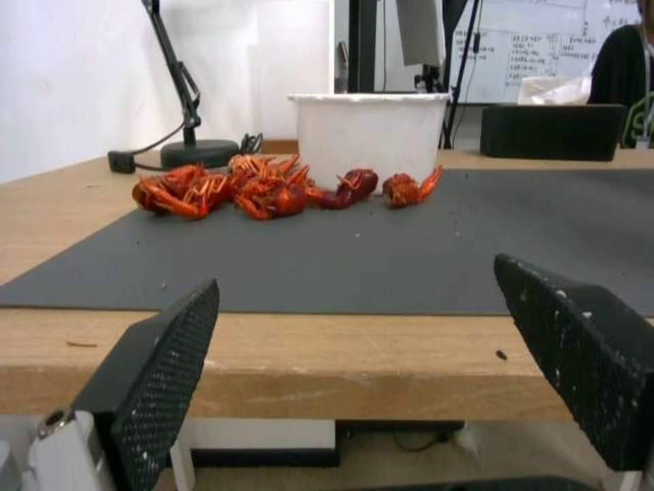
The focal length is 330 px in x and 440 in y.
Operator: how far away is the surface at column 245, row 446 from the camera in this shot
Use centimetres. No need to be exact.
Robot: 105cm
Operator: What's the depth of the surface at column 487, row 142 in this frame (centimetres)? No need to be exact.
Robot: 67cm
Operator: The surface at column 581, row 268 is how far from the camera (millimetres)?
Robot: 234mm
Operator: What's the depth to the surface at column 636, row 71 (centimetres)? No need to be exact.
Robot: 143cm
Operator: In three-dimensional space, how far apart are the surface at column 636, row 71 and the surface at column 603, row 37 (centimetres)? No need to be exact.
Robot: 106cm
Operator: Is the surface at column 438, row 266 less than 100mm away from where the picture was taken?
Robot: no
